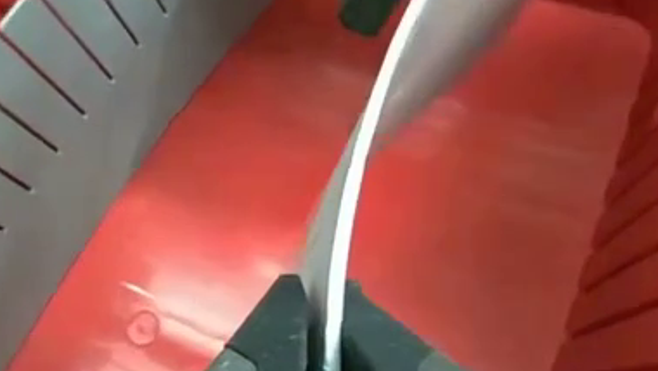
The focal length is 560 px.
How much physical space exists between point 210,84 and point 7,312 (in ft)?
0.772

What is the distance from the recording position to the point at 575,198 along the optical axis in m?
0.406

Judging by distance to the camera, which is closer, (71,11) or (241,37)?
(71,11)

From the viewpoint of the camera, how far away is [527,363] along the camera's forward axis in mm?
365

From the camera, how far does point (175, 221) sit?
42.0 cm

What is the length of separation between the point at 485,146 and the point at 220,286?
0.718 ft

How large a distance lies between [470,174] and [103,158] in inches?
10.45

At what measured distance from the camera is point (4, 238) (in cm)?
33.0

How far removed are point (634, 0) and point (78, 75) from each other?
1.332 feet

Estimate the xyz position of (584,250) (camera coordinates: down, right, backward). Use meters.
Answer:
(0.043, 0.166, -0.391)

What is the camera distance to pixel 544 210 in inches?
15.95

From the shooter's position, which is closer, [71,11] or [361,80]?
[71,11]

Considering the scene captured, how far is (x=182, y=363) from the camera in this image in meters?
0.381

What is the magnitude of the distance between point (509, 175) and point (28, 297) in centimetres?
35.1

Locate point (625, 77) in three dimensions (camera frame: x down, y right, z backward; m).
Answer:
(-0.079, 0.216, -0.442)

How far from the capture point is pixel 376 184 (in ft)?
1.394

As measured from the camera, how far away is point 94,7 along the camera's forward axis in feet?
1.104

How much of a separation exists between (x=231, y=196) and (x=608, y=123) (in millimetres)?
278

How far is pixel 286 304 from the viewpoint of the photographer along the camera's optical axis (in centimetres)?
9.1

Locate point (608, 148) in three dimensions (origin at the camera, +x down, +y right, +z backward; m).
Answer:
(-0.026, 0.194, -0.419)
